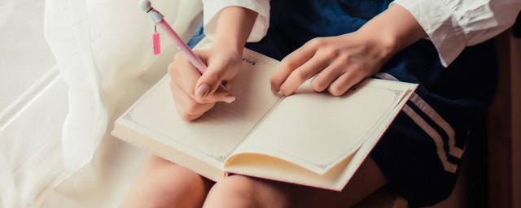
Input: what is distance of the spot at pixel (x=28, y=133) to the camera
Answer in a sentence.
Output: The spot at pixel (x=28, y=133) sits 35.9 inches from the camera.
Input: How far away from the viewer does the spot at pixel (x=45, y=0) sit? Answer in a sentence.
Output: The camera is separated from the spot at pixel (x=45, y=0) by 35.1 inches.
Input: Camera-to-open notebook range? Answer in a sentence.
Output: Along the camera's viewing axis, the open notebook is 33.1 inches out.
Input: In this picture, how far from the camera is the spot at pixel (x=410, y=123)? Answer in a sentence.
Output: As far as I can tell, the spot at pixel (x=410, y=123) is 35.4 inches from the camera.
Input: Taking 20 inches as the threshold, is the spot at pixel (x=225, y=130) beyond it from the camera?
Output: Yes.
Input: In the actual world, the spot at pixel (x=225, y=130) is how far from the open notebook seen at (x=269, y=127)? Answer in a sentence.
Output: Measured point to point, the spot at pixel (x=225, y=130) and the open notebook seen at (x=269, y=127) are 2.0 inches apart.
